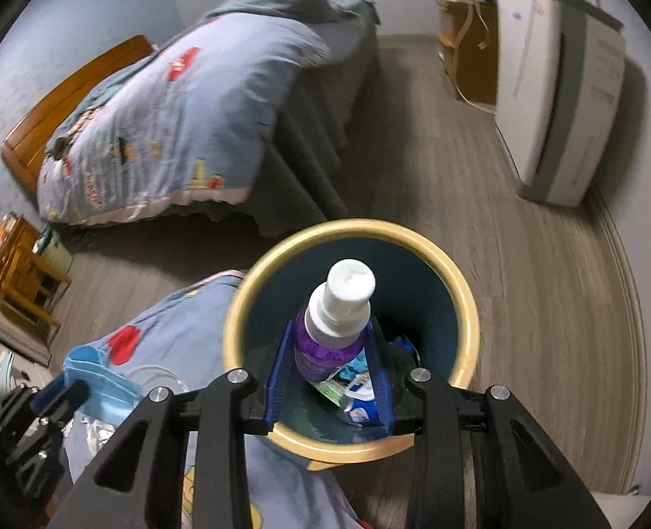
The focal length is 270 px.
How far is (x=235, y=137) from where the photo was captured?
0.872 feet

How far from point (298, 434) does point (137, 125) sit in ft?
2.047

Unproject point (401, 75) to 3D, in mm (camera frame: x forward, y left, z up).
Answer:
(1219, -443, 1112)

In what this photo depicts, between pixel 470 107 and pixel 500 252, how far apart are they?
0.792 meters

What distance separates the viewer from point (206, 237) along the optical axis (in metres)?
0.771

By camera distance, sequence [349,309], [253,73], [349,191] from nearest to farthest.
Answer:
[349,309], [253,73], [349,191]

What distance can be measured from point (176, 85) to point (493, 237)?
730mm

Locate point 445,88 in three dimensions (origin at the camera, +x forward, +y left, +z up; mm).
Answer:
(1027, -607, 892)

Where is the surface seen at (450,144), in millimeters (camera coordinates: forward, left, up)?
(765, -426, 411)

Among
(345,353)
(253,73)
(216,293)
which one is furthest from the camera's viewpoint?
(216,293)

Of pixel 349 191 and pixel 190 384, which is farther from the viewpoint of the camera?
pixel 349 191

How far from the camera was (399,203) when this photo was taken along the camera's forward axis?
2.196 ft

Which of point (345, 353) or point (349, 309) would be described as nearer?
point (349, 309)

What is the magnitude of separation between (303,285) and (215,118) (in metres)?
0.242

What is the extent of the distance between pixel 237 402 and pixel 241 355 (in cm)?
21.1

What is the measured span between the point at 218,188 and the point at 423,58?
1974mm

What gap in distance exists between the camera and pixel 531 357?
0.382 metres

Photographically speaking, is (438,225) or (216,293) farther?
(438,225)

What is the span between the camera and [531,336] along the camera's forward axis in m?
0.403

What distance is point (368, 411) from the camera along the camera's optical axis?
30.8cm

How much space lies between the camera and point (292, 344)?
0.364 ft

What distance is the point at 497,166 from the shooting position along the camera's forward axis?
664 mm

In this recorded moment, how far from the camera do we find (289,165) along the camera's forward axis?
1.403 ft
